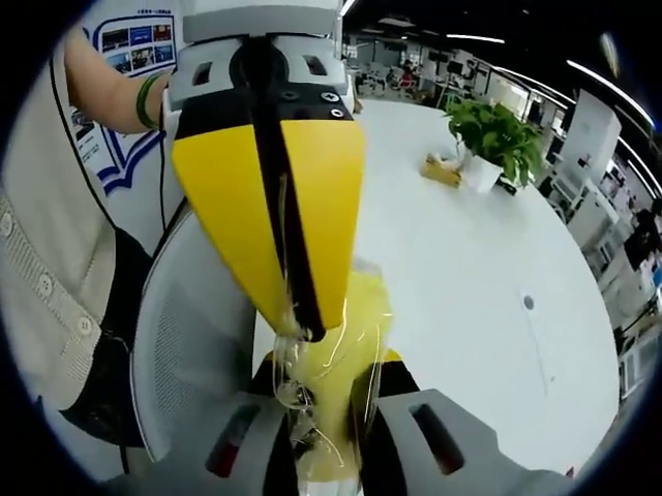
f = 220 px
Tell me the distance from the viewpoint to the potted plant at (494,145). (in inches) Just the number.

17.2

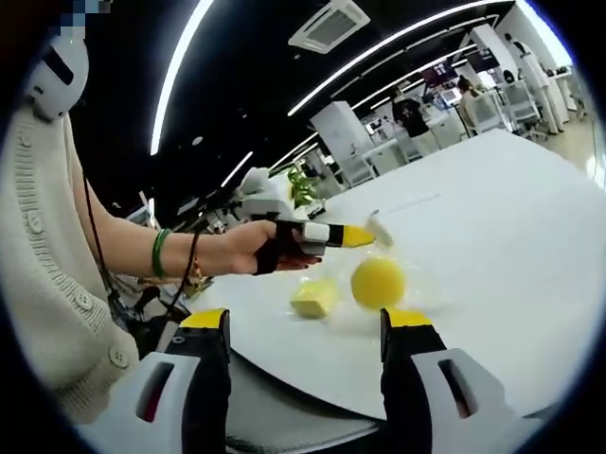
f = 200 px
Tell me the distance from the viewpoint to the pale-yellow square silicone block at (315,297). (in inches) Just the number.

14.4

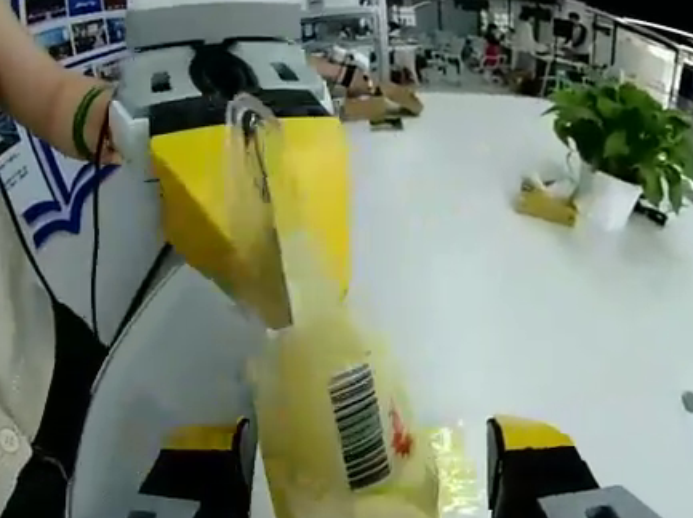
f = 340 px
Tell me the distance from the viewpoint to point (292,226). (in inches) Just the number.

2.2

